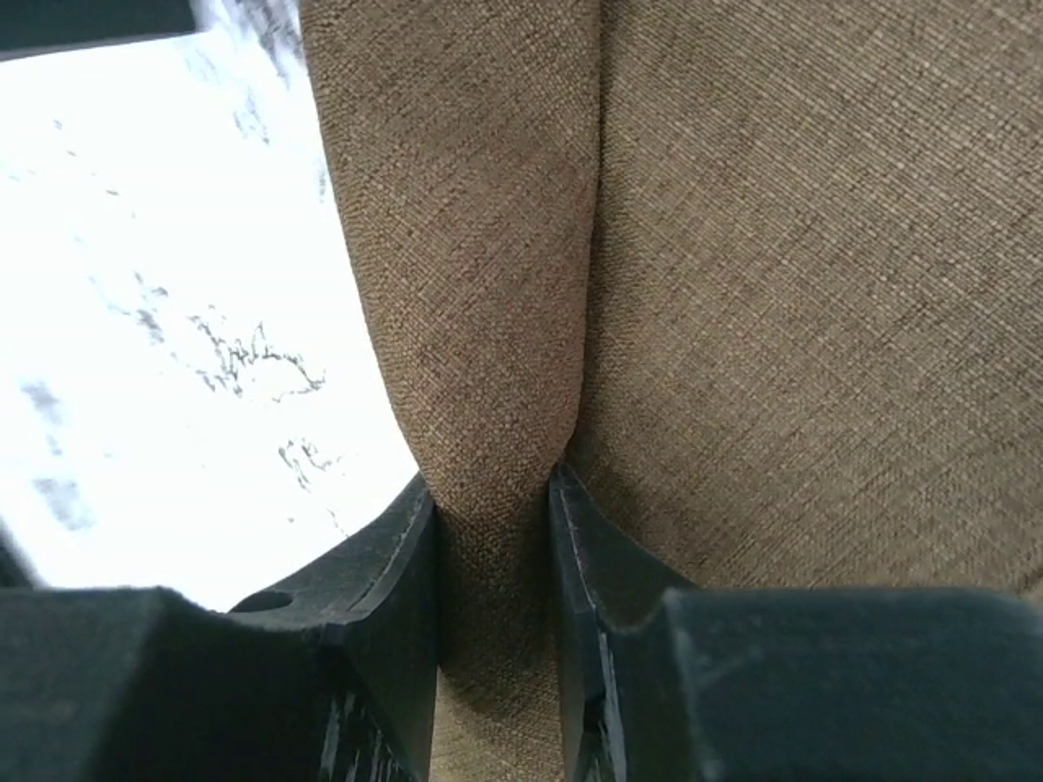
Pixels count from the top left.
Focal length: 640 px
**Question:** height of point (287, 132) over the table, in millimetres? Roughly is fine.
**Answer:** 0 millimeters

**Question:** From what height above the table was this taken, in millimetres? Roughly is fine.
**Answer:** 134 millimeters

